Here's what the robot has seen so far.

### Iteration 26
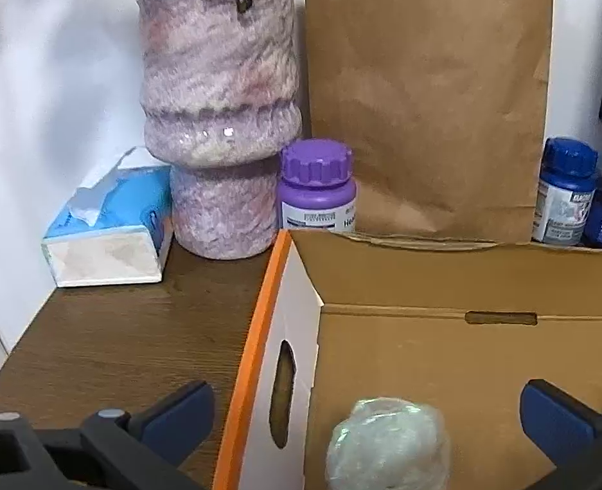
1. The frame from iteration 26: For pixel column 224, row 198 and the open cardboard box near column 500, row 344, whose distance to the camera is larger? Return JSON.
{"estimate": "pixel column 224, row 198"}

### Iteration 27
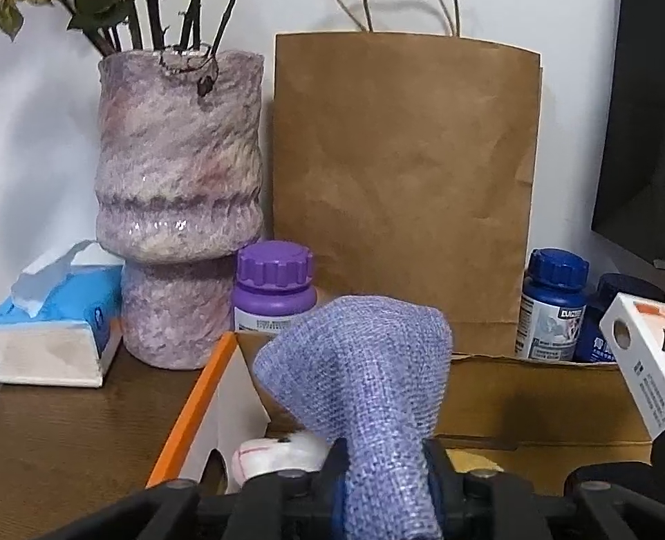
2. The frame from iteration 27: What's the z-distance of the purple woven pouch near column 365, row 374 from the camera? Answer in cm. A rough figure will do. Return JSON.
{"estimate_cm": 14}
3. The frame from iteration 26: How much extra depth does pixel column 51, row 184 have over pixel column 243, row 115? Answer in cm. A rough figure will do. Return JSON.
{"estimate_cm": 19}
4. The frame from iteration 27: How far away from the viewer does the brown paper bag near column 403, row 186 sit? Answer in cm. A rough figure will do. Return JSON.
{"estimate_cm": 36}
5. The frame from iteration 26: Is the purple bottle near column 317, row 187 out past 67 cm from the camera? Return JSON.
{"estimate": false}
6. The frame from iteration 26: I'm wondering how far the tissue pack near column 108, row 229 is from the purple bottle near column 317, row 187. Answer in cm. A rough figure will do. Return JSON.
{"estimate_cm": 17}
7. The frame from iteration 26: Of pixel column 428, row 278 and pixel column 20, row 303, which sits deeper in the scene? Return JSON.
{"estimate": "pixel column 20, row 303"}
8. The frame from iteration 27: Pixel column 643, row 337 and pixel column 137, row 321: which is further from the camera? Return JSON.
{"estimate": "pixel column 137, row 321"}
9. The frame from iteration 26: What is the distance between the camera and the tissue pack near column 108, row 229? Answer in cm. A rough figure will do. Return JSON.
{"estimate_cm": 36}
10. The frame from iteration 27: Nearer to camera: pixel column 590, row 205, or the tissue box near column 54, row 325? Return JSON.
{"estimate": "tissue box near column 54, row 325"}
